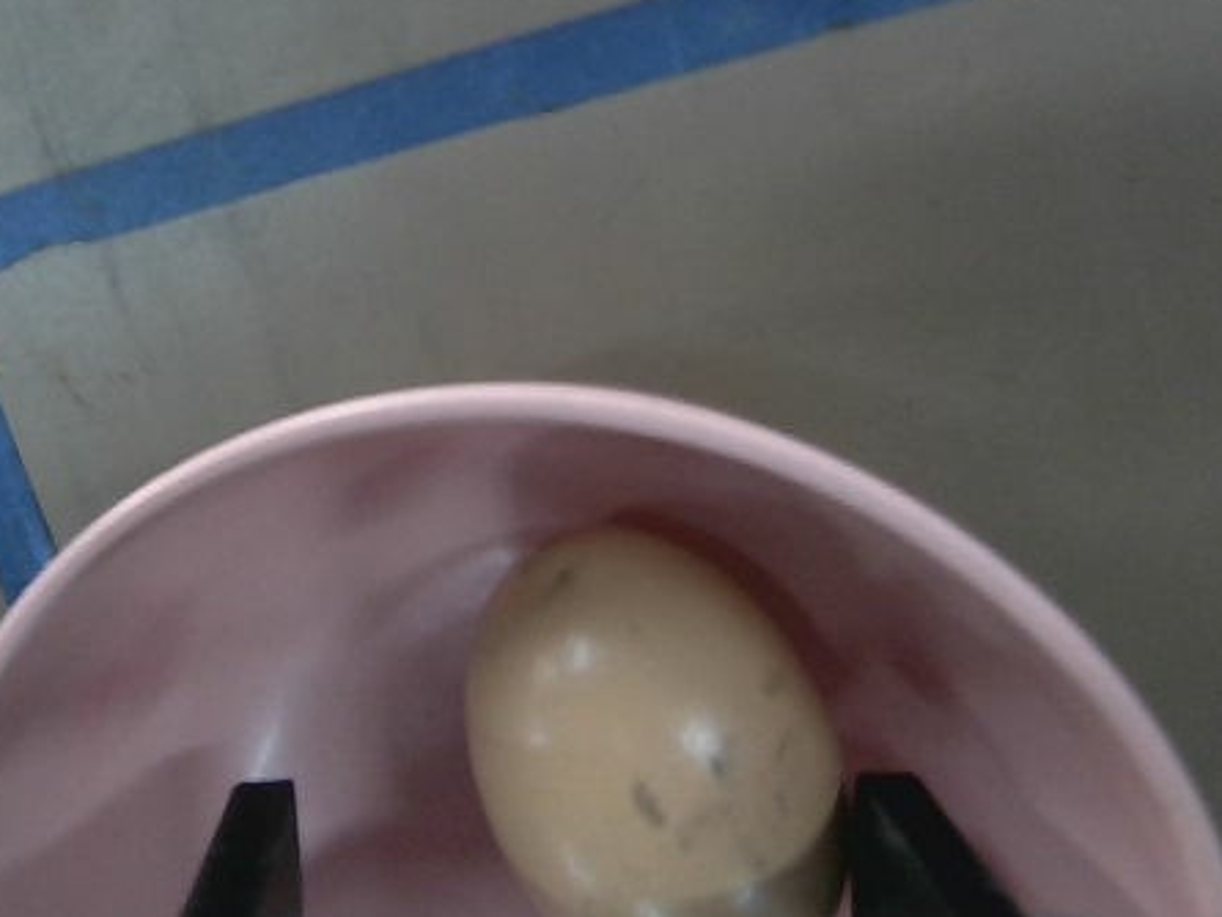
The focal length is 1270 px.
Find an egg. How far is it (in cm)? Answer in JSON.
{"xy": [660, 761], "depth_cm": 13.7}
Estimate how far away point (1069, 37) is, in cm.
15.0
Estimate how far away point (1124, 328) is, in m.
0.155
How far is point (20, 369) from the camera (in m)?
0.183
